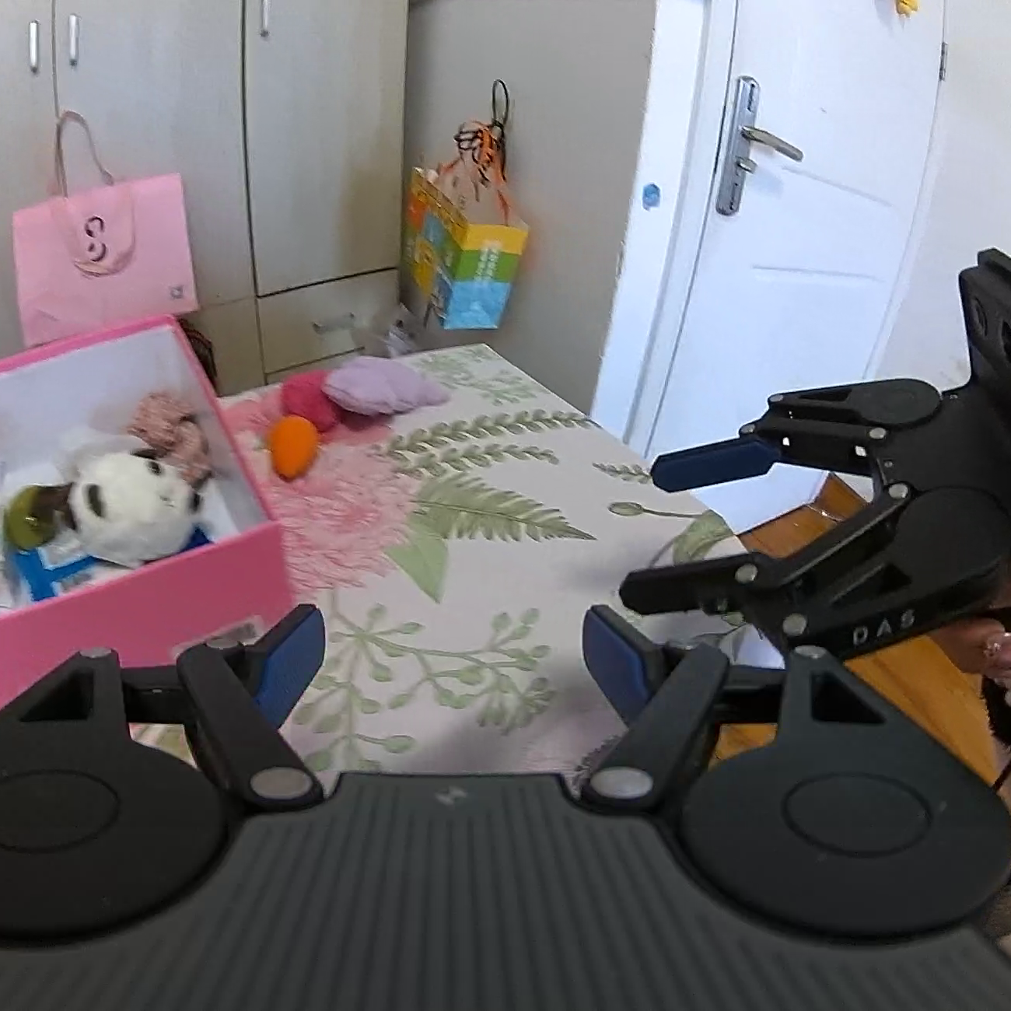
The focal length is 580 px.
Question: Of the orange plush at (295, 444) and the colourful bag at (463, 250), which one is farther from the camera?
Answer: The colourful bag

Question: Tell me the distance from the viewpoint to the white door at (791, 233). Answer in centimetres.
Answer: About 81.6 cm

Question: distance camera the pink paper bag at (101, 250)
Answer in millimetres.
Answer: About 789 mm

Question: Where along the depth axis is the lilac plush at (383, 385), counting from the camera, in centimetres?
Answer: About 48.9 cm

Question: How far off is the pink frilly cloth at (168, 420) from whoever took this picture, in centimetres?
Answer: About 40.7 cm

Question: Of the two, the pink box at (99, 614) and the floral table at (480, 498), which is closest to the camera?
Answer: The pink box

